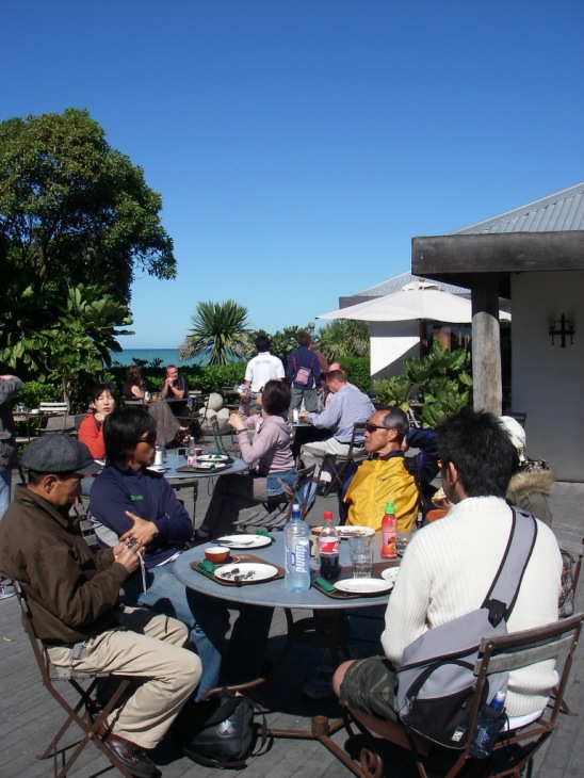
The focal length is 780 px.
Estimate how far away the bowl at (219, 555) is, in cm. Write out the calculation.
Endpoints: (204, 556), (230, 556)
True size ≈ 12.2 cm
Size in the image = 230 - 204 = 26 px
Depth = focal length * true size / size in the image = 780 * 12.2 / 26 = 366.0 cm
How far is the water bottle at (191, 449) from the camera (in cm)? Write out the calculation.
Endpoints: (190, 435), (192, 467)
True size ≈ 27.7 cm
Size in the image = sqrt((192 - 190)^2 + (467 - 435)^2) = 32 px
Depth = focal length * true size / size in the image = 780 * 27.7 / 32 = 675.2 cm
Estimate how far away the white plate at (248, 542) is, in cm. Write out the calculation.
Endpoints: (217, 541), (272, 541)
True size ≈ 28.7 cm
Size in the image = 272 - 217 = 55 px
Depth = focal length * true size / size in the image = 780 * 28.7 / 55 = 407.0 cm
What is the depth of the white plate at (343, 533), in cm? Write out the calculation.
Endpoints: (311, 532), (376, 533)
True size ≈ 35.1 cm
Size in the image = sqrt((376 - 311)^2 + (533 - 532)^2) = 65 px
Depth = focal length * true size / size in the image = 780 * 35.1 / 65 = 421.2 cm
